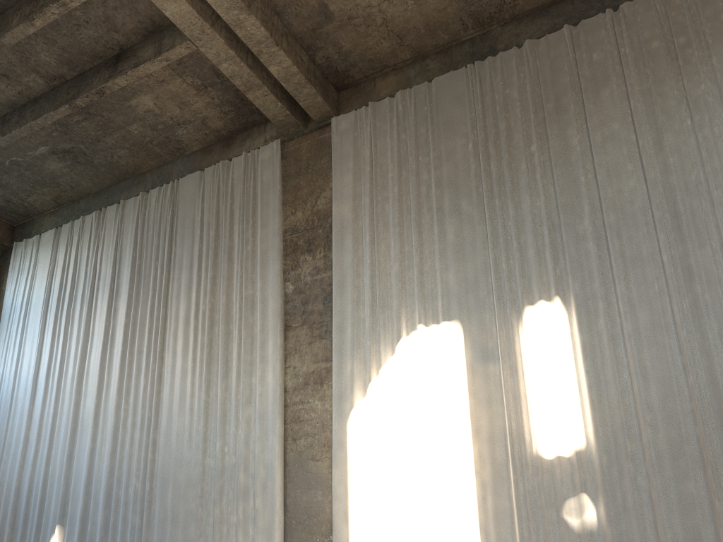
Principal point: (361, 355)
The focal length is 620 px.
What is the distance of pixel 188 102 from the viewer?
37.4 ft

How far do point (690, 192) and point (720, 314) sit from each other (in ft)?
5.38

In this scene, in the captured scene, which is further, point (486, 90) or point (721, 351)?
point (486, 90)

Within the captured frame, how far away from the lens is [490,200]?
8949 mm

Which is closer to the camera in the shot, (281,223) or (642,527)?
(642,527)

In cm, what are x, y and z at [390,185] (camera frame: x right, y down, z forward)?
(46, -270, 990)

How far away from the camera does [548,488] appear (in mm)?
7483

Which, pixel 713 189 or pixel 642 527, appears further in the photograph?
pixel 713 189

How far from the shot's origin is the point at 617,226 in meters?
7.96

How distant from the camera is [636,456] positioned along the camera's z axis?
7159 millimetres

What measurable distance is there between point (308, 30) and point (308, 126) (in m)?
1.76

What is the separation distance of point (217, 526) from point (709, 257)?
772 centimetres

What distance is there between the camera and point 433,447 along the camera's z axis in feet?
27.4

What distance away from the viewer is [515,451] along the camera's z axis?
25.5 ft

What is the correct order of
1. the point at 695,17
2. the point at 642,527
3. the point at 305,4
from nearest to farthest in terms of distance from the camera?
the point at 642,527
the point at 695,17
the point at 305,4

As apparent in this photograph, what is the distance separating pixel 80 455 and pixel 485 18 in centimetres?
1035

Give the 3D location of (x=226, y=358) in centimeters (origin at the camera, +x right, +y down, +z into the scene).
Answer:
(-229, 7, 1052)

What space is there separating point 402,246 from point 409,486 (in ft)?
11.8

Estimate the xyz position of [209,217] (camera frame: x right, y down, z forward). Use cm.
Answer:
(-288, -260, 1174)

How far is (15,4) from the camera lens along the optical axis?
30.6 feet

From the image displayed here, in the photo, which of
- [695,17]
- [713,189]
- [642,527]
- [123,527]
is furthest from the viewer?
[123,527]

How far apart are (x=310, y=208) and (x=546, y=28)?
15.3 ft

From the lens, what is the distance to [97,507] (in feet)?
36.0
